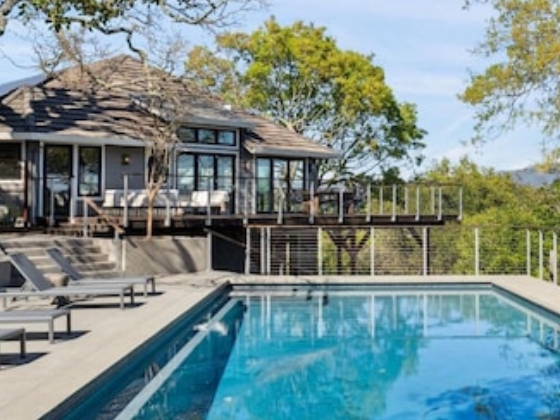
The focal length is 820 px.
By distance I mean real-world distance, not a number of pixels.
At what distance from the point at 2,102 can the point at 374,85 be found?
18.5 m

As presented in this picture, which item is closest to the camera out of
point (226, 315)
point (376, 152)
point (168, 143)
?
point (226, 315)

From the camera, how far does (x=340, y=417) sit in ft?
26.6

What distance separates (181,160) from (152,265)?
21.7ft

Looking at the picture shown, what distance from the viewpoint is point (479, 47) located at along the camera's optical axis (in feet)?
73.3

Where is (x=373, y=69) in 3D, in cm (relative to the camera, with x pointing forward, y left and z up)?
(3796, -433, 653)

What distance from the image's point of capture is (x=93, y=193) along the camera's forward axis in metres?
24.9

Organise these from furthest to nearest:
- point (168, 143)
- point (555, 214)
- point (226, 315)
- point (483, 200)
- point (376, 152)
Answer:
point (376, 152) → point (483, 200) → point (168, 143) → point (555, 214) → point (226, 315)

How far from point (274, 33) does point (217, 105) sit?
9.72 m

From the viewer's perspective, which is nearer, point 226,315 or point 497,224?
point 226,315

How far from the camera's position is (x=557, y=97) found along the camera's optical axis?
20950 millimetres

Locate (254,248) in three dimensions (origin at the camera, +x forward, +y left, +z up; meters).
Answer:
(22.49, 0.70, -1.05)

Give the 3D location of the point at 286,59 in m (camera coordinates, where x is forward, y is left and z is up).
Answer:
(37.35, -0.32, 6.88)

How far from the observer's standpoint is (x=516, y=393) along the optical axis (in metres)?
9.17

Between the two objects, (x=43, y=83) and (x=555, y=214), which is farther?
(x=43, y=83)

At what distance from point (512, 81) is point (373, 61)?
16947 millimetres

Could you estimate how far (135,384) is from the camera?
9230 mm

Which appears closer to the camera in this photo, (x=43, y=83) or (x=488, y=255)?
(x=488, y=255)

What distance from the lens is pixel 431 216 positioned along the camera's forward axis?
26807mm

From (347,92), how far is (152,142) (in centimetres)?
1536

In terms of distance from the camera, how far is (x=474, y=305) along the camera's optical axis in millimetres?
16202

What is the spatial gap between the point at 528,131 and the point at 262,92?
1768 centimetres

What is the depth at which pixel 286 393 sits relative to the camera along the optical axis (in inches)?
368
